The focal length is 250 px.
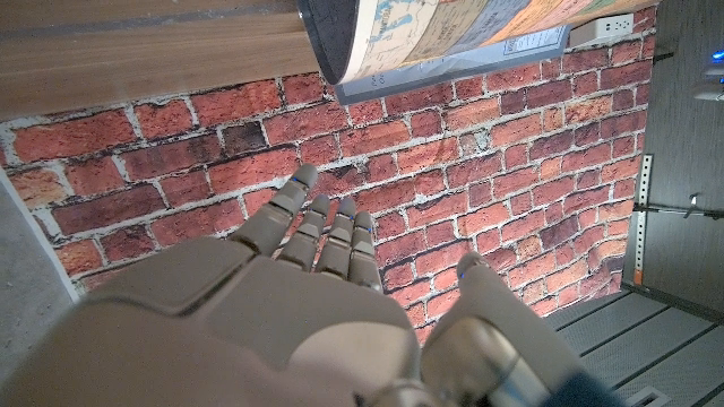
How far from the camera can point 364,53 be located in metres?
0.21

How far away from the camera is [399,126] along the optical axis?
647mm

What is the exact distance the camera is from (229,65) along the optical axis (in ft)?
1.39

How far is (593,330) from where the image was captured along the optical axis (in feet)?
5.67

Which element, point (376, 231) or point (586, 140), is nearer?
point (376, 231)

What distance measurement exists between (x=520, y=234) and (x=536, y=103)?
373mm

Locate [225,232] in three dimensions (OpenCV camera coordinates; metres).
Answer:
(-0.323, 0.043, 0.576)

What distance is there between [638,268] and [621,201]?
155.1cm

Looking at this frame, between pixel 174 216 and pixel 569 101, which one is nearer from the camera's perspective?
pixel 174 216

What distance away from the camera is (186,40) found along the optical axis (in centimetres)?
32.0

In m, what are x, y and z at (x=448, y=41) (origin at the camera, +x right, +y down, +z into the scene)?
(0.075, -0.145, 0.230)

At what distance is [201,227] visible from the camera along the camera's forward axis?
22.10 inches

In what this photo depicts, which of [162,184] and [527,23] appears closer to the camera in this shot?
[527,23]

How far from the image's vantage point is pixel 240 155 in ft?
1.82

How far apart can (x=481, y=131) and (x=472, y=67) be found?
32.4 cm

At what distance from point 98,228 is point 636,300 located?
116.37 inches

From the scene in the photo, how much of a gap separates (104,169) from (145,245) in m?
0.16

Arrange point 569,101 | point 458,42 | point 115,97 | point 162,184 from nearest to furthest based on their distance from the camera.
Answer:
point 458,42
point 115,97
point 162,184
point 569,101

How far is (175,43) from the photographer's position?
0.32m

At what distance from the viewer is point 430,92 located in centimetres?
65.1

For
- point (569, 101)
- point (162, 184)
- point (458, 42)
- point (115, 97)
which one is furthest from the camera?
point (569, 101)

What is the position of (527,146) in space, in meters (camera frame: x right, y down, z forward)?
(0.496, -0.187, 0.771)

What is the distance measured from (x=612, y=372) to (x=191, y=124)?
2367 mm
